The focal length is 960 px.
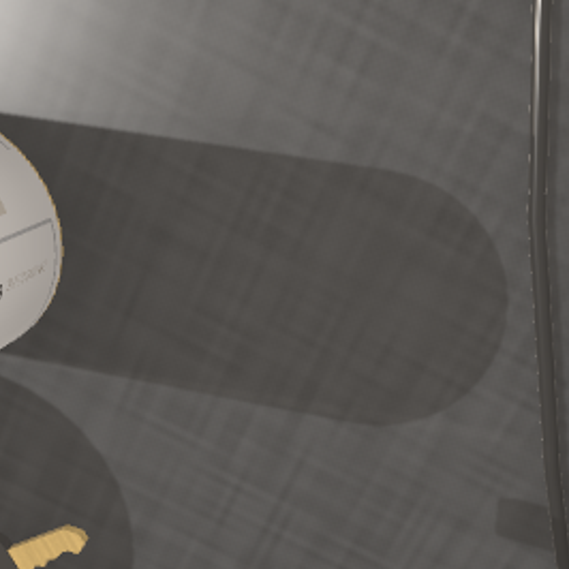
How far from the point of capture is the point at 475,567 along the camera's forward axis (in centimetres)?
21.7

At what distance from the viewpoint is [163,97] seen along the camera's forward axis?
20.5cm

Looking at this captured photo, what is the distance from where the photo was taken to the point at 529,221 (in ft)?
0.632

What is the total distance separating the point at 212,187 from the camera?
8.18 inches

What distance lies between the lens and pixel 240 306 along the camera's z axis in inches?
8.39

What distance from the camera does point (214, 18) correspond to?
199 mm

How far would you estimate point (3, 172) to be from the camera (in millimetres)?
199

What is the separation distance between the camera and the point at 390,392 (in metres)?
0.211
